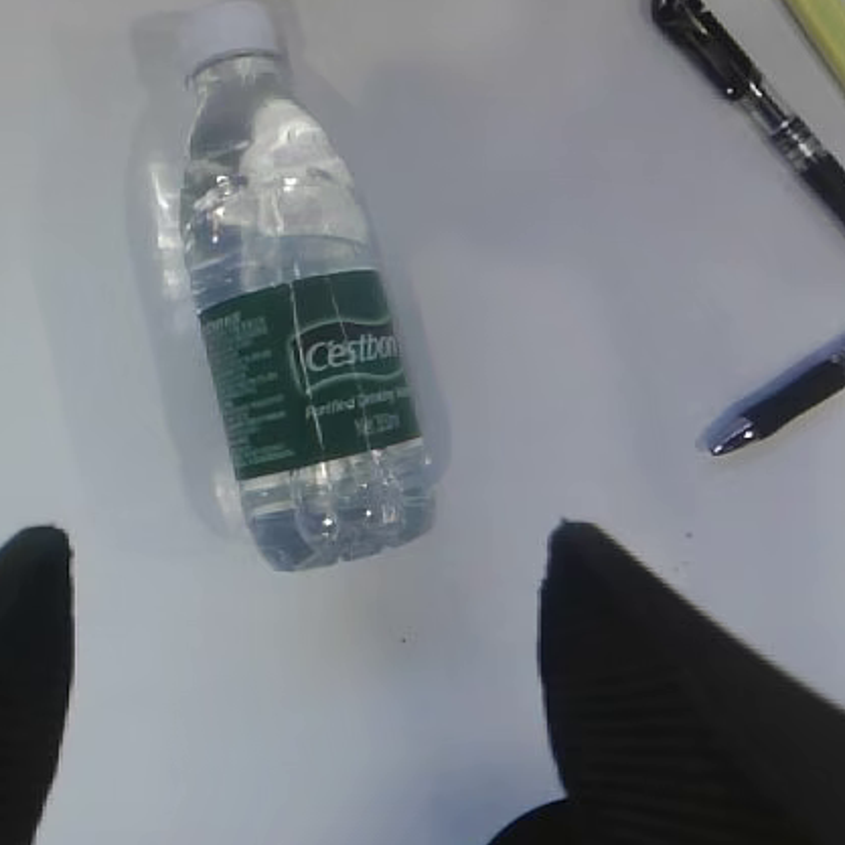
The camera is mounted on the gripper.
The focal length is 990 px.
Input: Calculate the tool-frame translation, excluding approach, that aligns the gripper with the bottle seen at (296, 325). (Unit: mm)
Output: 2 mm to the left and 28 mm down
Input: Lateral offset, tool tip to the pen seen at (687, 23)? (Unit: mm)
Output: 138 mm to the right
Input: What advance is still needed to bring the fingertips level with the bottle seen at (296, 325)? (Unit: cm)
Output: 16.7 cm
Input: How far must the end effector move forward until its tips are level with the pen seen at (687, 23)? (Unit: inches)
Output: 10.9 in
